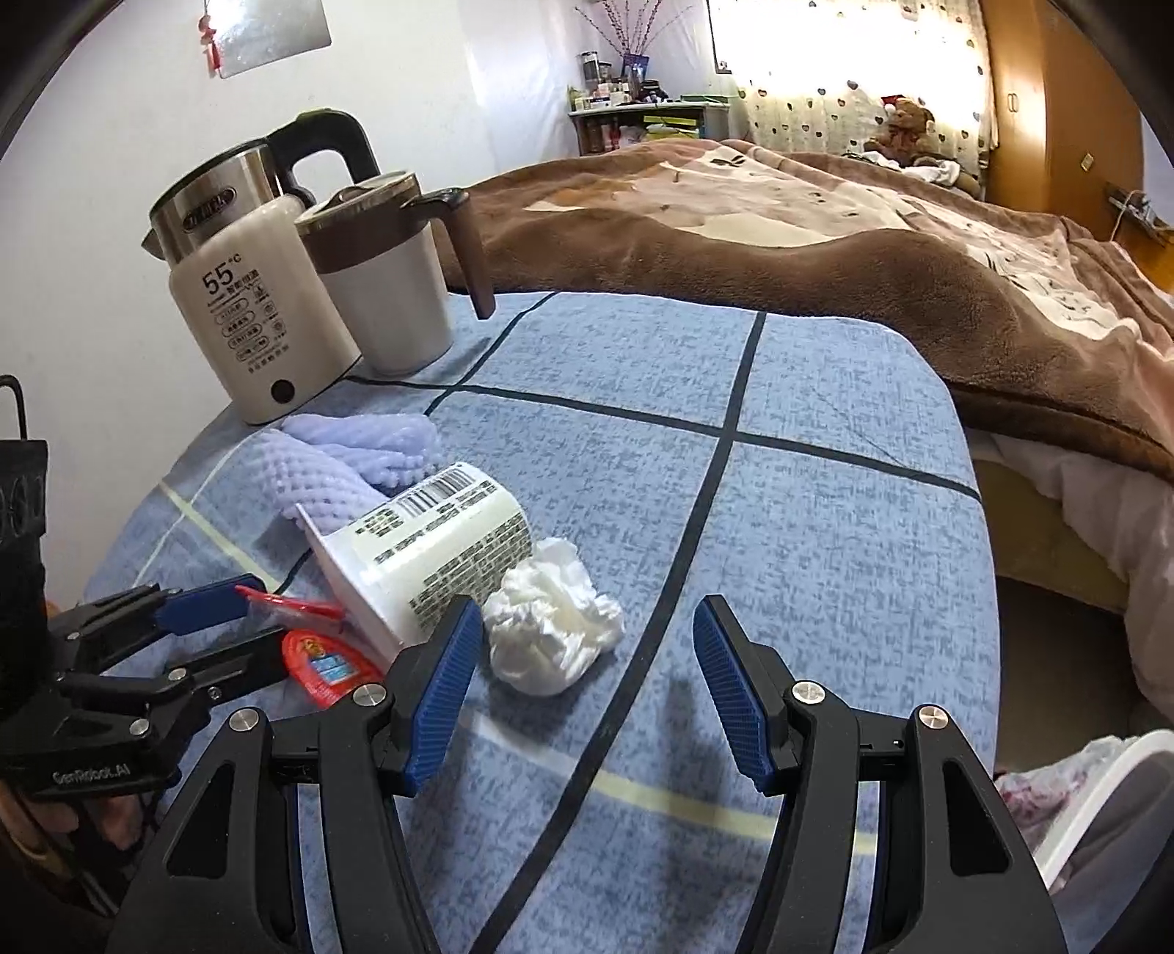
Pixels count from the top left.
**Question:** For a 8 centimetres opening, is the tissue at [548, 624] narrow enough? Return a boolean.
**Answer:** true

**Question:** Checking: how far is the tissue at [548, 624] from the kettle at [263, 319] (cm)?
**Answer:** 30 centimetres

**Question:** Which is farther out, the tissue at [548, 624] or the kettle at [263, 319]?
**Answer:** the kettle

